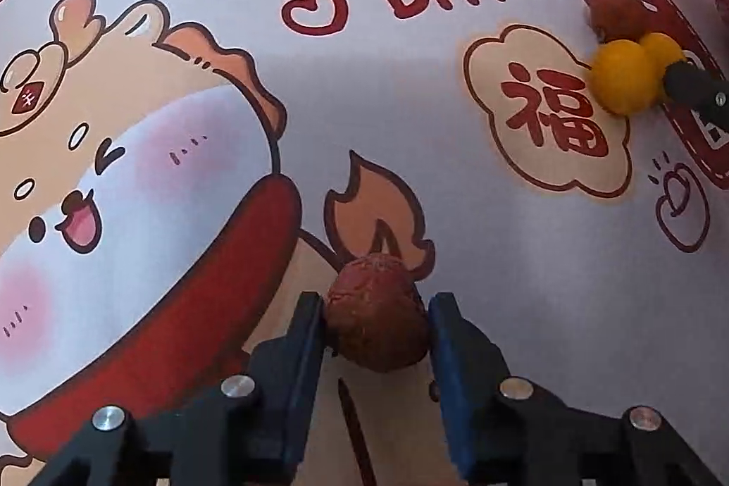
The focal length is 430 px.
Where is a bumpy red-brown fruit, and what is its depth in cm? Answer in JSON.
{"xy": [373, 306], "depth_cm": 10.8}
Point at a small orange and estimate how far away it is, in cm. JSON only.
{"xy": [624, 80], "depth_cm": 15.8}
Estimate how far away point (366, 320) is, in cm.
10.7
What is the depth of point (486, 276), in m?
0.145
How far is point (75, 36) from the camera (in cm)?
16.0
